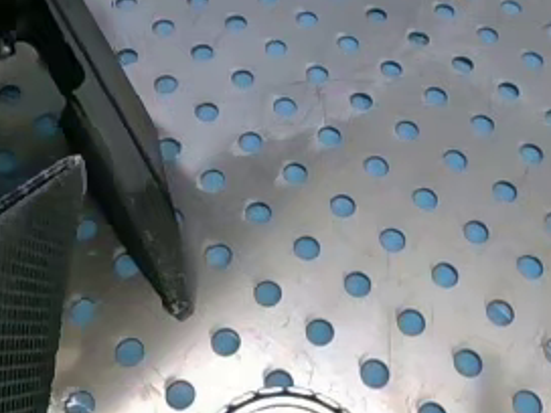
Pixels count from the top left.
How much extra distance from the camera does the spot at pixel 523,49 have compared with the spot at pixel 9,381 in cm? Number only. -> 16.2
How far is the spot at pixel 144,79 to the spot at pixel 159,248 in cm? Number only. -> 6.3
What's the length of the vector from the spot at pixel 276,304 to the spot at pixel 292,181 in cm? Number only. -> 3.5
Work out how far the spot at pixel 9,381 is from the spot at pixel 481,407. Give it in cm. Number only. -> 13.4
